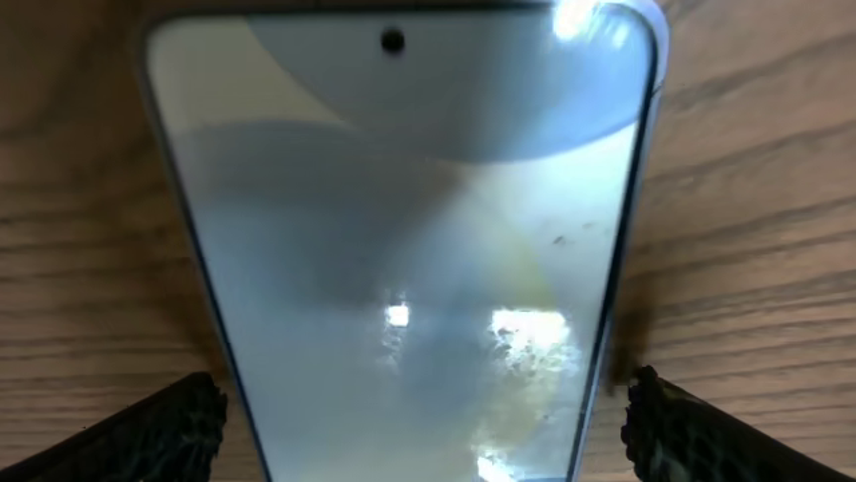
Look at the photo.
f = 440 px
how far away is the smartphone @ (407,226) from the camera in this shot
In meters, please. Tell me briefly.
0.07 m from the camera.
